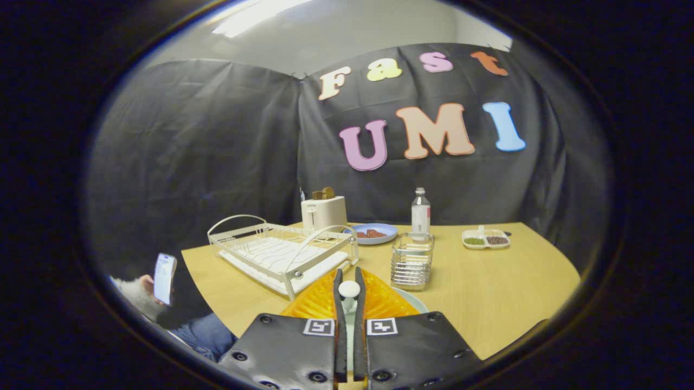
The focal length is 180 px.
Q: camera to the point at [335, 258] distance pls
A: Around 41.9 centimeters.
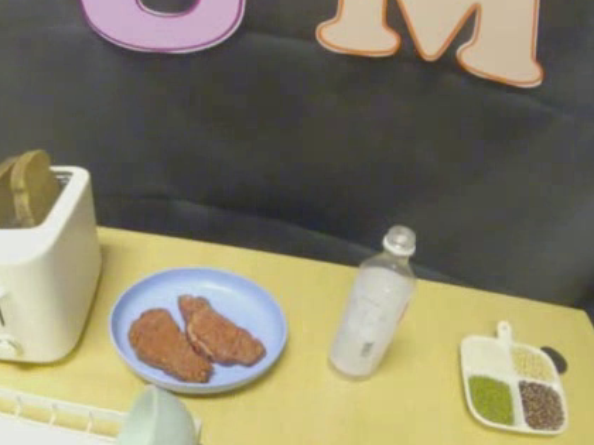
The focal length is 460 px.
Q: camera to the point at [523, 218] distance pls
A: Around 72.5 centimeters.
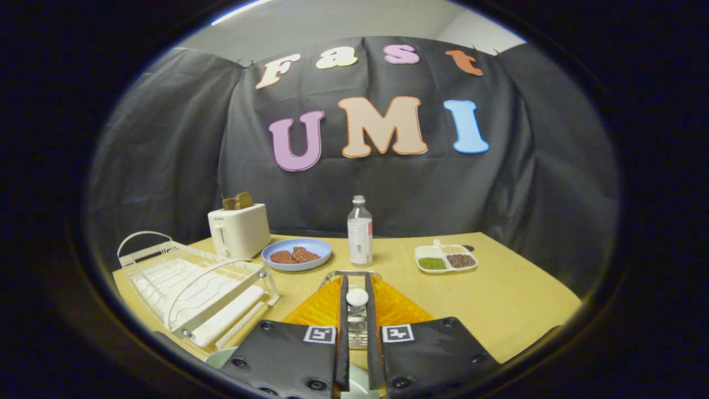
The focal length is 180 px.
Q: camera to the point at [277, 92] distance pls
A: Around 75.2 centimeters.
